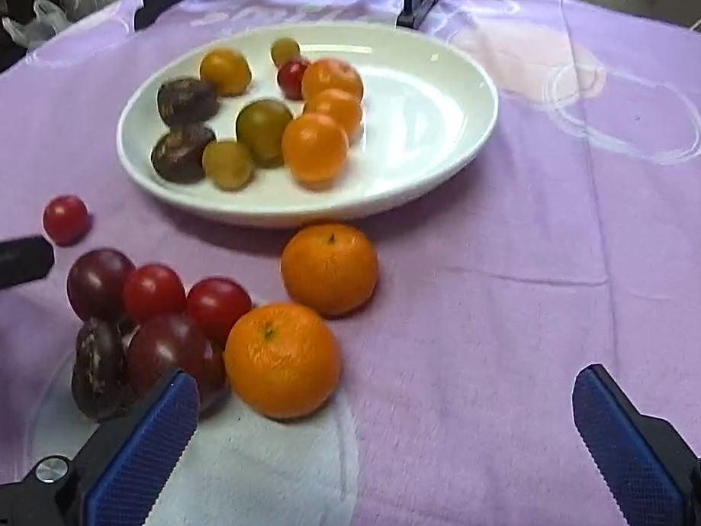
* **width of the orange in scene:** 0.046 meters
